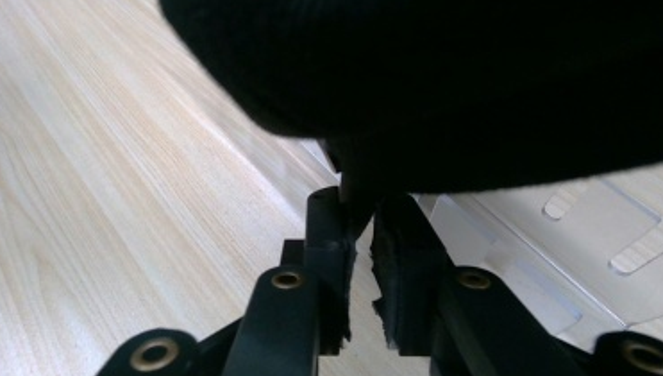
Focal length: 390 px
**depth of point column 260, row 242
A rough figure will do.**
approx. 22 centimeters

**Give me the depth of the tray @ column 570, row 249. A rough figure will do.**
approx. 21 centimeters

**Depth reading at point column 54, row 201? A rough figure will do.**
approx. 22 centimeters

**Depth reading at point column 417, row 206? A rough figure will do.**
approx. 9 centimeters

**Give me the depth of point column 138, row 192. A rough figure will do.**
approx. 23 centimeters

